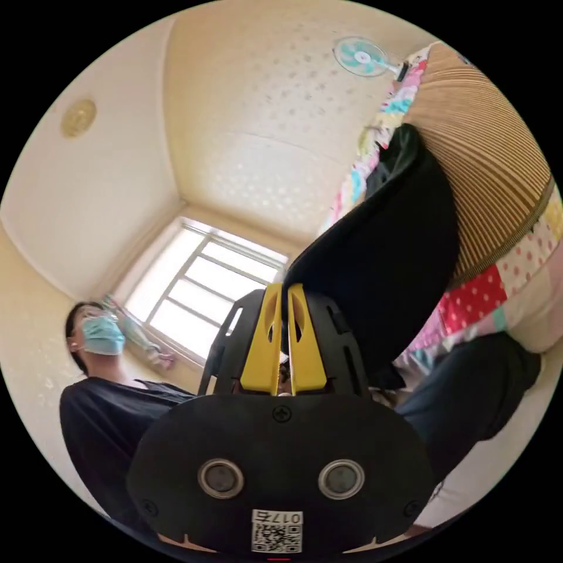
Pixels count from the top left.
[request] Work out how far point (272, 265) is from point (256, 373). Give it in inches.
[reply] 92.5 inches
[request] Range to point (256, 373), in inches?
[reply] 2.5 inches
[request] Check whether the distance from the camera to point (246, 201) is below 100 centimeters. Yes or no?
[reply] No
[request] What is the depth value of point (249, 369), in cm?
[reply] 6.3 centimeters
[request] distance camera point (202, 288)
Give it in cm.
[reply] 209.5 centimeters
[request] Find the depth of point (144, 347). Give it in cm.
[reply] 147.0 centimeters
